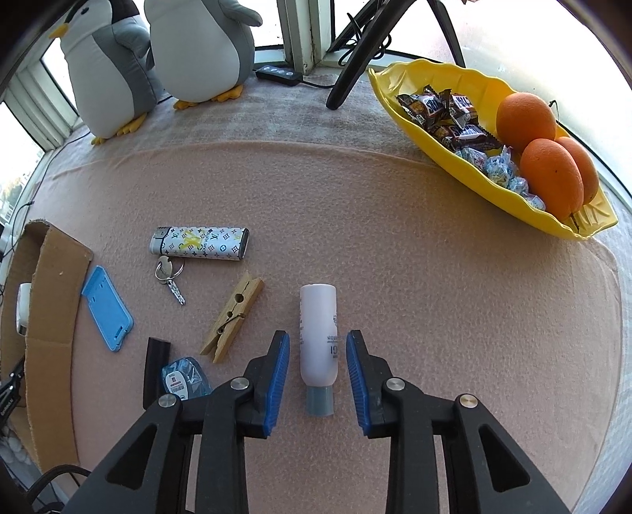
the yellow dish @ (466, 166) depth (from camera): 11.2 cm.
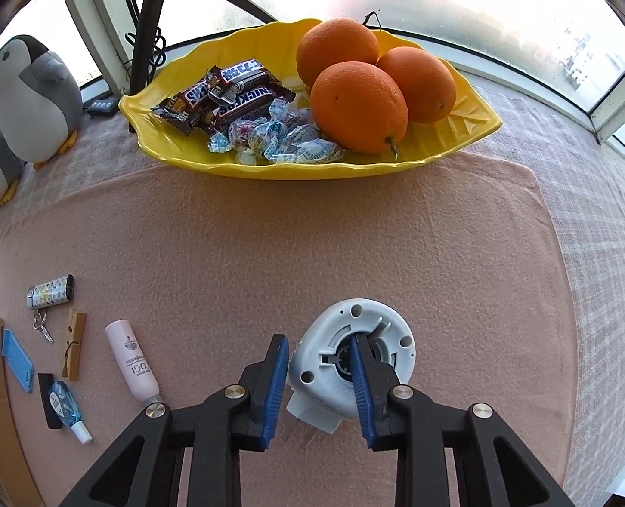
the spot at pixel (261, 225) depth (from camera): 17.6 cm.
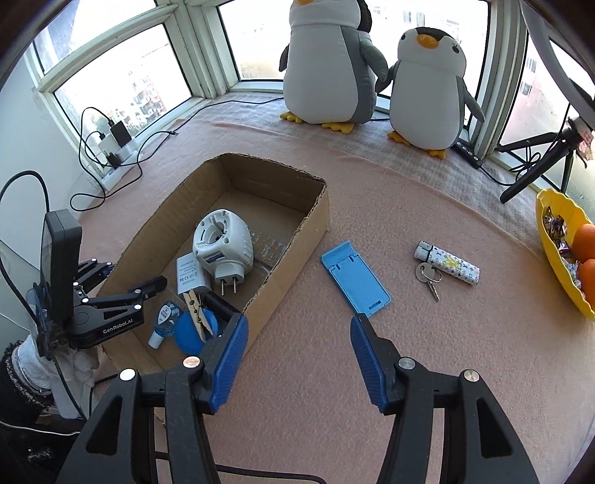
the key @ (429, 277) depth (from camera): 20.7 cm.
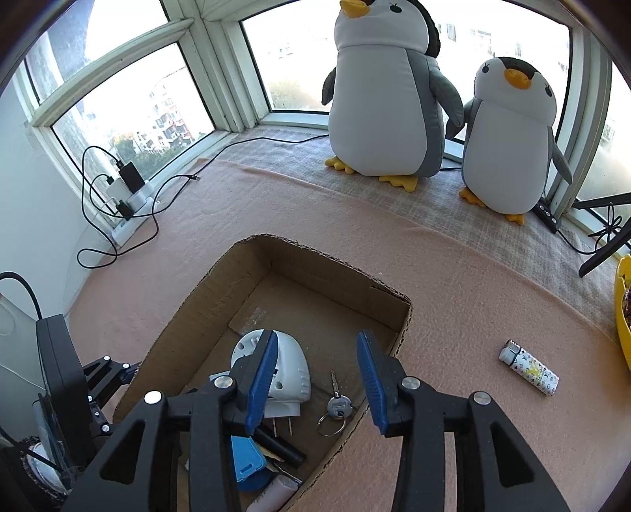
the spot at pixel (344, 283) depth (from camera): 20.0 cm.
